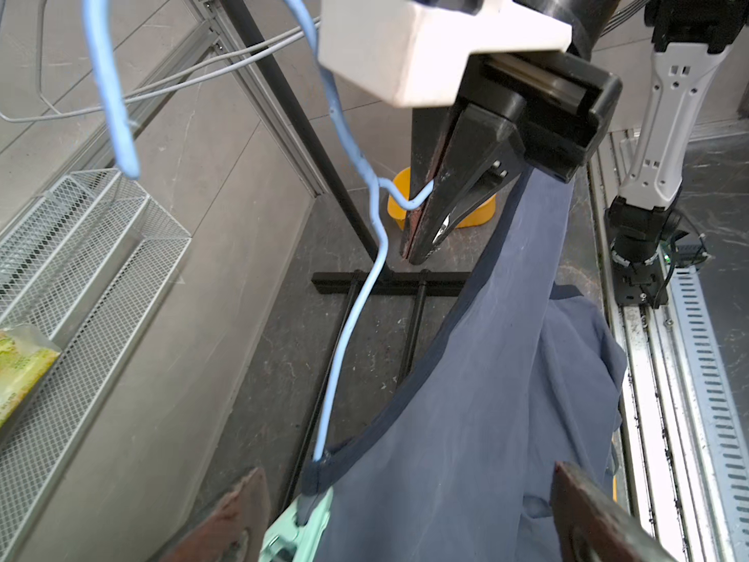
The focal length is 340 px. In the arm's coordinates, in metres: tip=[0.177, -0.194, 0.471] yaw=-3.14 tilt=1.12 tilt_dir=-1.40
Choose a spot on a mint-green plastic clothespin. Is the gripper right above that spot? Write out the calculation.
Mint-green plastic clothespin: at (290, 536)
Where the gripper would land: (513, 534)
Gap right in the image ~ -0.075 m
Gap up in the image ~ -0.008 m
Image right, in the arm's axes = (cos(yaw), sin(yaw)) = (cos(-3.14), sin(-3.14)) = (-1.000, -0.002)
Image up, in the arm's axes = (-sin(yaw), cos(yaw)) = (0.002, -1.000)
Move = gap right * image right + gap up * image up = -0.075 * (-1.000, -0.002) + (-0.008) * (0.002, -1.000) = (0.075, 0.008) m
New position = tip + move = (0.177, -0.194) + (0.075, 0.008) = (0.252, -0.186) m
Distance to move = sqrt(0.075**2 + 0.008**2) = 0.075 m
Lined up (within 0.02 m)? 0.075 >= 0.02, so no
